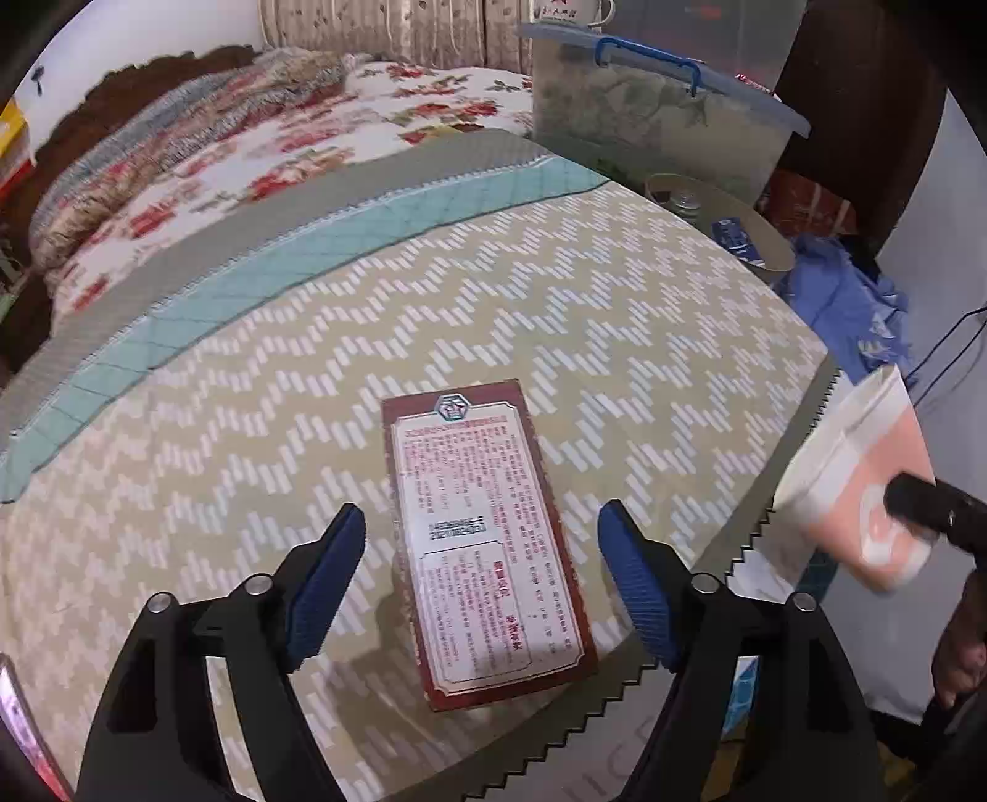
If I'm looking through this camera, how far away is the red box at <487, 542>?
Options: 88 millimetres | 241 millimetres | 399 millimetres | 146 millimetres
146 millimetres
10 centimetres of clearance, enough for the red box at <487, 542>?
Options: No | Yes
Yes
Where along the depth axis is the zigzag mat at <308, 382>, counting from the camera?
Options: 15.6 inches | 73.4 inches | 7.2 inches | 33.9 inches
7.2 inches
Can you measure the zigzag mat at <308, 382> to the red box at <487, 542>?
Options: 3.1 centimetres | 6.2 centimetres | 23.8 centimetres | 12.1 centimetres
12.1 centimetres
